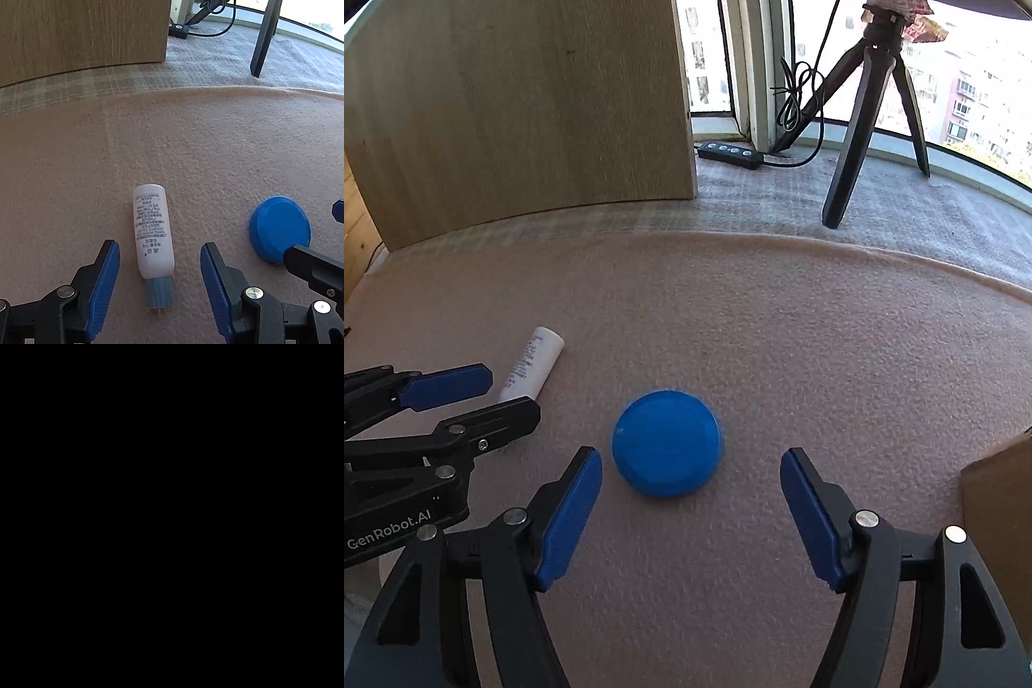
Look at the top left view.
[request] I'm curious how wide the white bottle at 152,230 is. [centimeters] Answer in JSON.
[reply] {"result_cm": 2.1}
[request] Give the depth of the white bottle at 152,230 relative to the camera. [centimeters] Answer in JSON.
[reply] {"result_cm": 13.0}
